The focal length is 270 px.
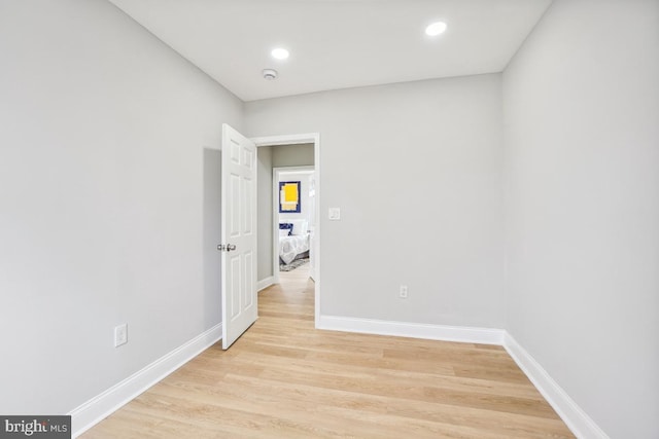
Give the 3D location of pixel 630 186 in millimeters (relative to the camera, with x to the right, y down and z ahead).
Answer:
(1305, -143, 1153)

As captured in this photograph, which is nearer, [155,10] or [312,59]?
[155,10]

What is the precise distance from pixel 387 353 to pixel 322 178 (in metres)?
1.82

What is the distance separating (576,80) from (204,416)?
114 inches

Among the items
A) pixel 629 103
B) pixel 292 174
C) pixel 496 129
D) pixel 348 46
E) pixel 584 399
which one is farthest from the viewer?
pixel 292 174

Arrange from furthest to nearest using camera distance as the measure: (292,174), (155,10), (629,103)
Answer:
(292,174) > (155,10) > (629,103)

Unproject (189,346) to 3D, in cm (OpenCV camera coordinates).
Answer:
(-120, 110, 229)

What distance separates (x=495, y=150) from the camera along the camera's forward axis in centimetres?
252

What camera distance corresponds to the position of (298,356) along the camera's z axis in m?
2.33

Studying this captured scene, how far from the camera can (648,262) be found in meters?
1.07

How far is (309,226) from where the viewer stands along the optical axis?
789 cm

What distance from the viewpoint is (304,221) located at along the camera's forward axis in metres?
7.88

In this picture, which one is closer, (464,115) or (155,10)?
(155,10)

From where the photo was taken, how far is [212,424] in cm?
156

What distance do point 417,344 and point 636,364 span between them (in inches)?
62.7

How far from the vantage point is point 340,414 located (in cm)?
163

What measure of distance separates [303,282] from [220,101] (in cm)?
327

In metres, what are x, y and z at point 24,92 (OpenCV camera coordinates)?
(-1.45, -0.61, 1.27)

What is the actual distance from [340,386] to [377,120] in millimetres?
2416

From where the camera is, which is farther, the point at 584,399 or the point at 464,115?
the point at 464,115

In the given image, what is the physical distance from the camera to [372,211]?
9.12 ft

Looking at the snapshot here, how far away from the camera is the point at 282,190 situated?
319 inches

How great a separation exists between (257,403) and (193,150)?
2.05 meters
